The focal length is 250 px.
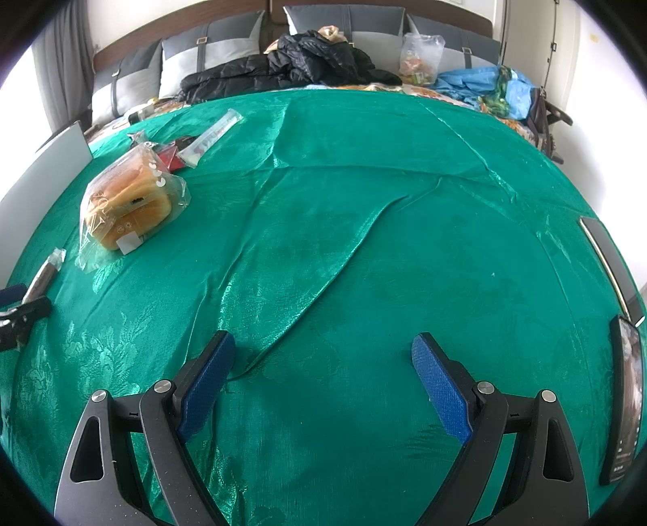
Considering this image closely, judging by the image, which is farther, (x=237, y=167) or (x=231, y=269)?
(x=237, y=167)

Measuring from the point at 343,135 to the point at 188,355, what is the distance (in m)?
0.266

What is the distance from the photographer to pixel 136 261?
0.496ft

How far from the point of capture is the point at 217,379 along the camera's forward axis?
0.089 metres

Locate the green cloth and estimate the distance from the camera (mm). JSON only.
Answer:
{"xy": [364, 243], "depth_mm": 156}

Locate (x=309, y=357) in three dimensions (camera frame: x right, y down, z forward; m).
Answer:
(-0.005, 0.043, 0.114)

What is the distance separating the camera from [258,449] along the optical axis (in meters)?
0.087

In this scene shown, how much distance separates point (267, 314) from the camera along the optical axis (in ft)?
0.420

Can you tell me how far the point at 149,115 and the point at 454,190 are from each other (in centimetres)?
112.8

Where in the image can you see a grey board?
(41, 170)

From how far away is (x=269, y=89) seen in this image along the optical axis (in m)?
0.697

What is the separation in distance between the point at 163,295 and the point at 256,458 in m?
0.109

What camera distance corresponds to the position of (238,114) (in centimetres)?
30.6

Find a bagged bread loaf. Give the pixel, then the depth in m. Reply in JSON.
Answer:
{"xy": [130, 202], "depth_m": 0.138}

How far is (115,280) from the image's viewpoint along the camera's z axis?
0.141 m

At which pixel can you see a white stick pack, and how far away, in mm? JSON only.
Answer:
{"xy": [212, 138], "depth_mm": 262}

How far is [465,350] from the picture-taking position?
0.112 metres

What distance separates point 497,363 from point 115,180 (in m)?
0.278

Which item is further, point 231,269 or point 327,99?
point 327,99

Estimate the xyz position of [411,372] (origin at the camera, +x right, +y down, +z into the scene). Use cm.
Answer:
(4.4, 5.1, 10.7)

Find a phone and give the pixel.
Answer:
(627,405)

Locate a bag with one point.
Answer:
[421, 53]
